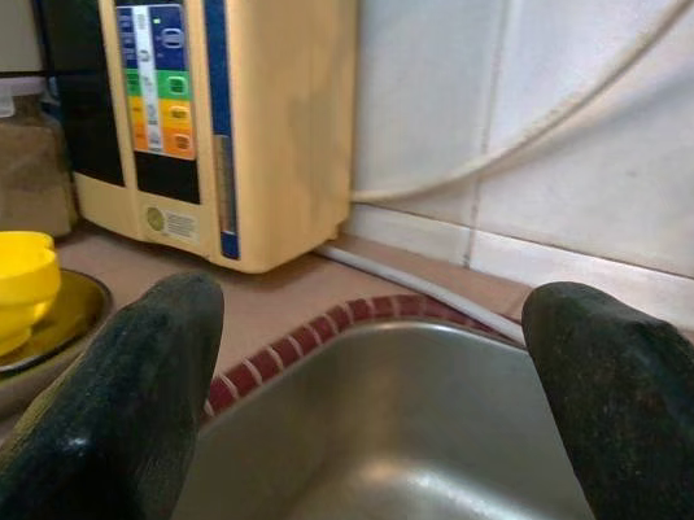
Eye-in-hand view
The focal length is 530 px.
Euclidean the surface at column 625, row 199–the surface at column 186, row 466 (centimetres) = 37.4
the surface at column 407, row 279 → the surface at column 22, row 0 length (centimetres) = 38.2
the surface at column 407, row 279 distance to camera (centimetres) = 40.5
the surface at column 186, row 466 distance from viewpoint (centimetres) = 8.0
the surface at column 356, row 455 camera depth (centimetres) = 39.7
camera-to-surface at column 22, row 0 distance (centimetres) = 40.6
